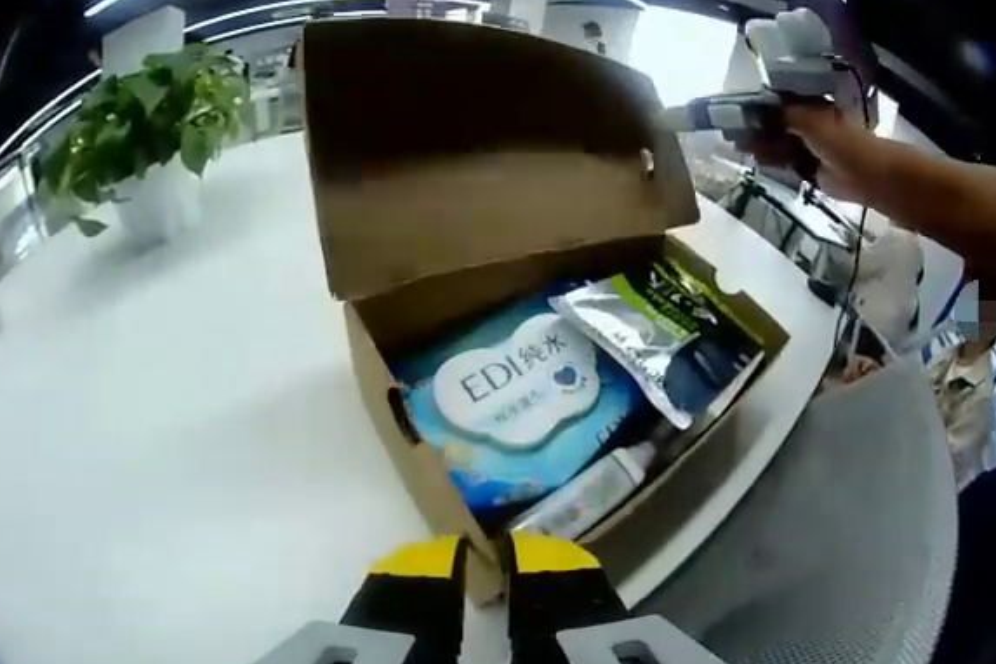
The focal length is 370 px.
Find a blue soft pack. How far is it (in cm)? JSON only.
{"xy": [517, 400], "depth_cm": 21.5}
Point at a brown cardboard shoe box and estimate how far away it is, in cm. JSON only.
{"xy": [494, 162], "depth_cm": 20.3}
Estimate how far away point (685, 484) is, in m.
0.23
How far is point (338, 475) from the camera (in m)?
0.21
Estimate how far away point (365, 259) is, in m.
0.18
